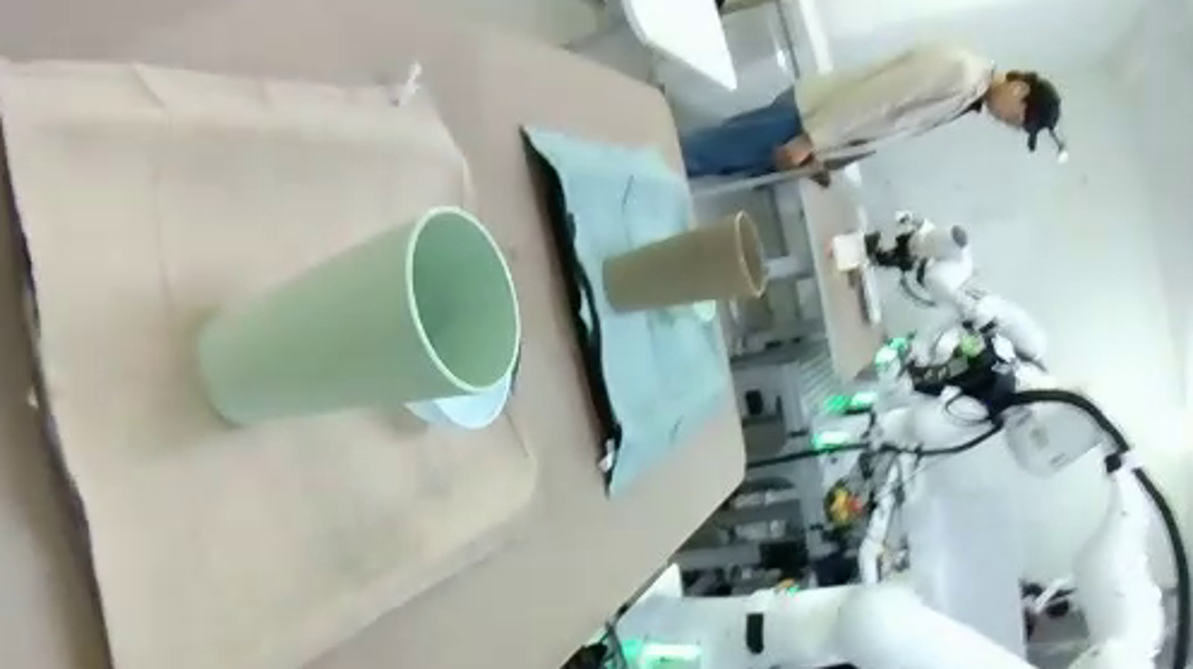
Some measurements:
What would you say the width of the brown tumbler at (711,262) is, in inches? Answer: Around 2.7 in.
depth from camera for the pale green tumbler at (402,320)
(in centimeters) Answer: Around 33.8 cm.
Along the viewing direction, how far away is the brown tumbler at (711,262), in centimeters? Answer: Around 84.5 cm.
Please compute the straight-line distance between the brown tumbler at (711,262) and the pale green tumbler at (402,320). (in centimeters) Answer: Around 55.9 cm.
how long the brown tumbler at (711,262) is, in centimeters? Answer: Around 16.8 cm.
